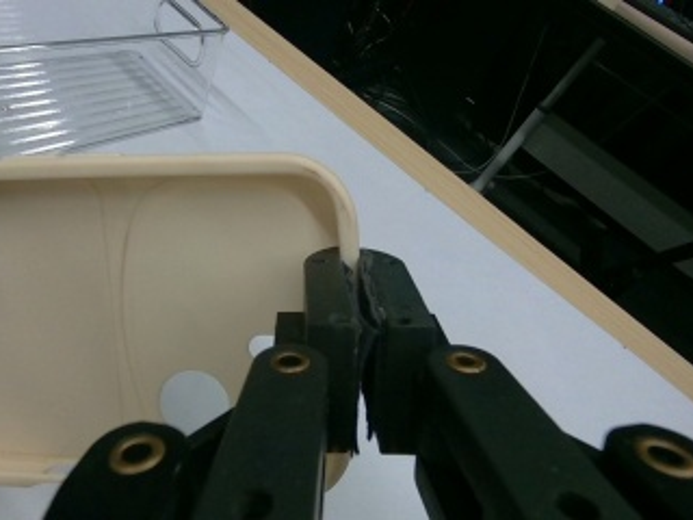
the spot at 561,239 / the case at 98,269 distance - 1957 millimetres.
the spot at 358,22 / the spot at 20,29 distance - 1647 millimetres.
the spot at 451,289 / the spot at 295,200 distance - 272 millimetres.
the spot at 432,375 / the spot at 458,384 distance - 4 millimetres.
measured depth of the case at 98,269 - 94 millimetres.
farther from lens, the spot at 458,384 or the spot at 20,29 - The spot at 20,29.
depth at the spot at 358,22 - 1780 millimetres.
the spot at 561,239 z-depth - 1849 millimetres.
